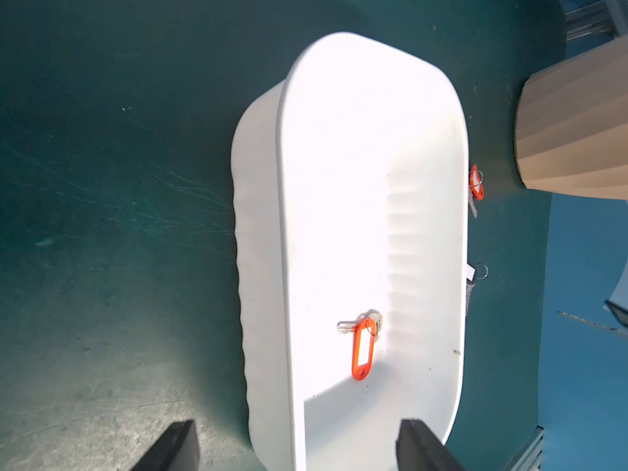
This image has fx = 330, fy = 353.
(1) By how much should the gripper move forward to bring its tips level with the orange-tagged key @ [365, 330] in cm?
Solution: 13.9
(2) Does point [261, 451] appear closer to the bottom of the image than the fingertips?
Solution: yep
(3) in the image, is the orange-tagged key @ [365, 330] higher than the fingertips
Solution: yep
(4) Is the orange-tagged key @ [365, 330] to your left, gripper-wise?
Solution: nope
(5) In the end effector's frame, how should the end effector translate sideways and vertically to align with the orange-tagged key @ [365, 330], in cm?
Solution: right: 5.2, then down: 10.0
